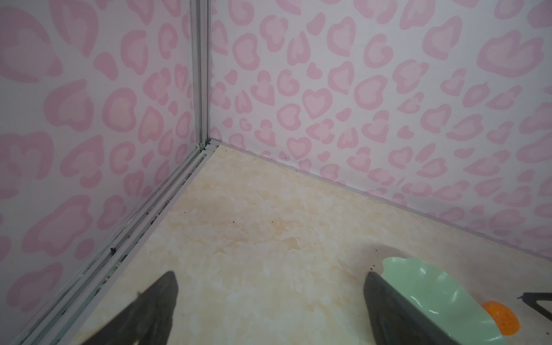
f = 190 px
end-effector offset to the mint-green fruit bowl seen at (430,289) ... Right 12.1 inches, down 10.3 inches and forward 6.6 inches
